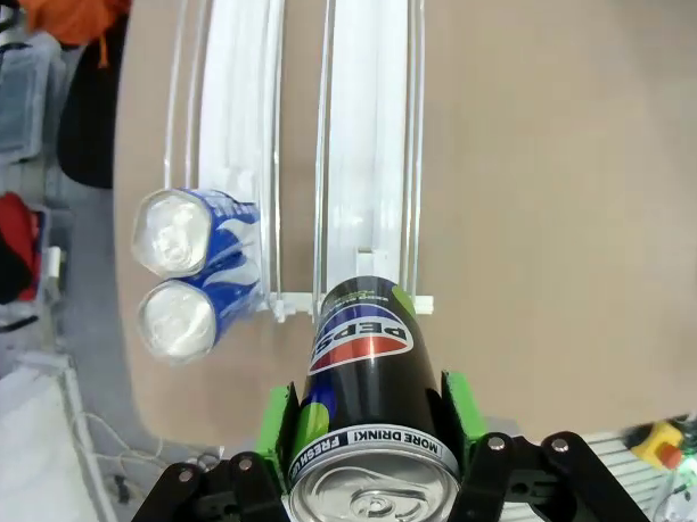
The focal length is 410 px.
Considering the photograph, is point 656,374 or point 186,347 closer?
point 186,347

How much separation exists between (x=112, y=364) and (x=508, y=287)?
1458mm

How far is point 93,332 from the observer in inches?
52.02

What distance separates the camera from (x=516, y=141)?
35.4cm

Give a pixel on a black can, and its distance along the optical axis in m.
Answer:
(363, 355), 0.139 m

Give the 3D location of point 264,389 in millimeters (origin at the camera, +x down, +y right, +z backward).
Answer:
(127, -84, -389)

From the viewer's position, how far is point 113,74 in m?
0.793

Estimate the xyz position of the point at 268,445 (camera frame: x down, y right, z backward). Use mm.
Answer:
(54, -24, -112)

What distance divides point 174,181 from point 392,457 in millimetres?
334

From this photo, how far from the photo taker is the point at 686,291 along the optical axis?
0.378m

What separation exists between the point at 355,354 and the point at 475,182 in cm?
26.8

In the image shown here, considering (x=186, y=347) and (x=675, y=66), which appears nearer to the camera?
(x=186, y=347)

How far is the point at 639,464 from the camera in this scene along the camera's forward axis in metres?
0.566

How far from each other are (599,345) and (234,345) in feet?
1.268

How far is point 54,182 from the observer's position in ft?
4.136

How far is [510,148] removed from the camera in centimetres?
35.5

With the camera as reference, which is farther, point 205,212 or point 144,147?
point 144,147

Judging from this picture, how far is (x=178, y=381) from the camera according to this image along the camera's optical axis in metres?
0.387
